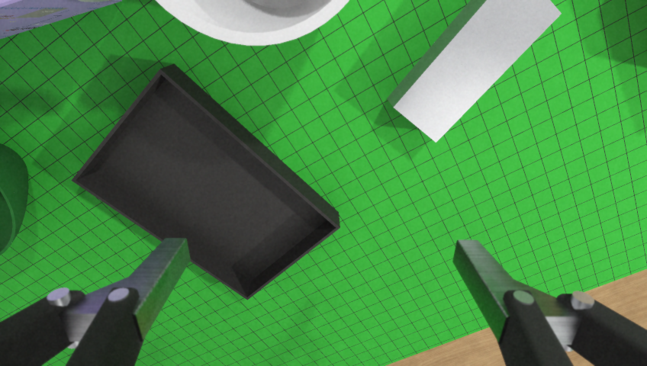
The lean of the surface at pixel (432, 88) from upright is 90°.
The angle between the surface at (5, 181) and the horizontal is 70°.
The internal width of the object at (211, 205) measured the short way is 9.0 centimetres.
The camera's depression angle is 63°.
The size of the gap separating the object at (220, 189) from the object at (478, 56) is 7.6 centimetres.
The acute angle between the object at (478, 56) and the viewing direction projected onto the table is 39°.
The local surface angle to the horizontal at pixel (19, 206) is 69°.
